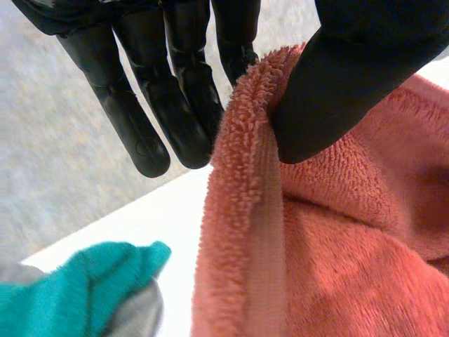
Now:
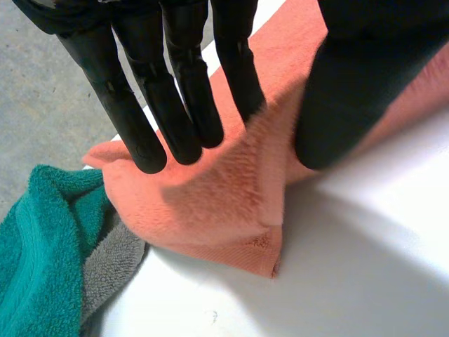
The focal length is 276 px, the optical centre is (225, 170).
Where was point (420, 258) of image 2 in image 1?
out of view
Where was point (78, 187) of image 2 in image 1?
[98, 273]
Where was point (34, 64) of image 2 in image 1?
[92, 124]
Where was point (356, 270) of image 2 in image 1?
out of view
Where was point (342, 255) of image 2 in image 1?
out of view
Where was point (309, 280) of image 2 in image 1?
out of view
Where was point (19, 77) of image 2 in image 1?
[76, 132]
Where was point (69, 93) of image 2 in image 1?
[111, 154]
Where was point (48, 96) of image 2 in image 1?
[92, 152]
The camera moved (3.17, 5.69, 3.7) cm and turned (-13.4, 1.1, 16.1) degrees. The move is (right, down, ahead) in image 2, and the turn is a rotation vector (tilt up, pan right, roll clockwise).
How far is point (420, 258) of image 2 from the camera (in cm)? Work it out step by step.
Match in image 1: out of view, so can't triangulate
Estimated depth ≈ 11.8 cm
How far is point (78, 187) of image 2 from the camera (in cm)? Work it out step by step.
Match in image 1: (98, 273)
Lens distortion: small
Corrected for the turn = (98, 273) rotated by (13.4, -1.1, -16.1) degrees = (124, 235)
Disparity in y = 235 - 187 = 48 px
Pixels from centre = 235 - 170 = 65 px
Depth = (focal length · move down - pixels from centre · move ahead) / disparity = (276 · 5.69 - 65 · 3.7) / 48 = (1570.44 - 240.5) / 48 = 1329.94 / 48 = 27.7 cm
